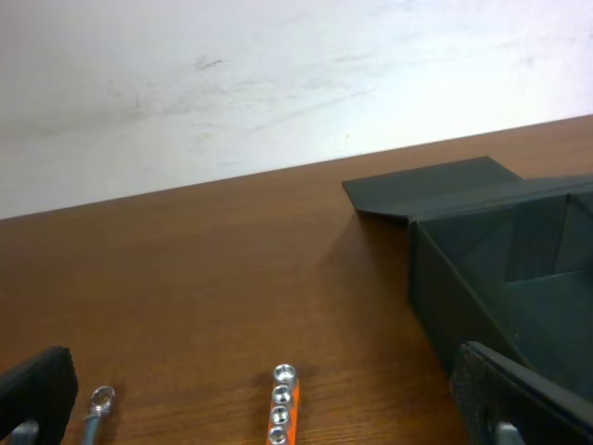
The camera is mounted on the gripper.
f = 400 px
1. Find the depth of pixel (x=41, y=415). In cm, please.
7.8 centimetres
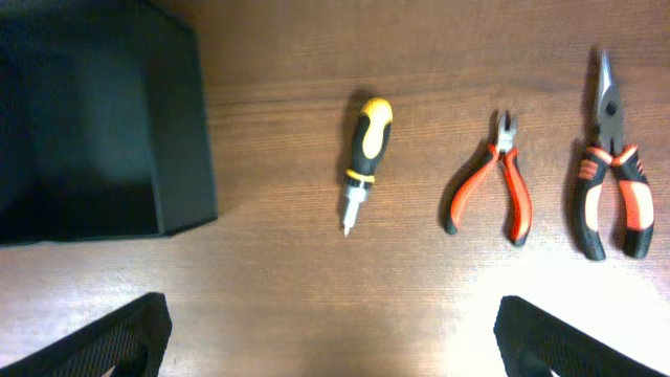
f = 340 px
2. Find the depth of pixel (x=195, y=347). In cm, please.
35.0 centimetres
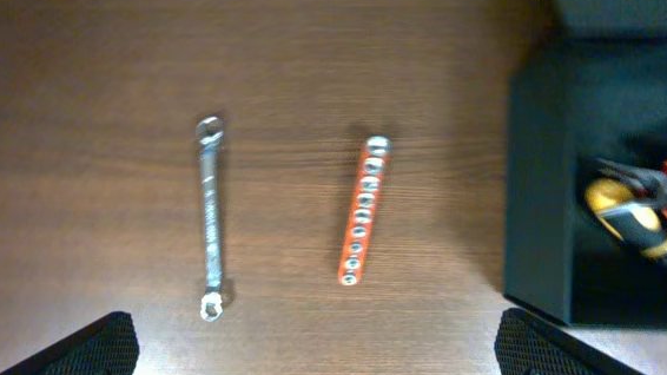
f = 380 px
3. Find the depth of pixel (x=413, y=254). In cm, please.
31.8 centimetres
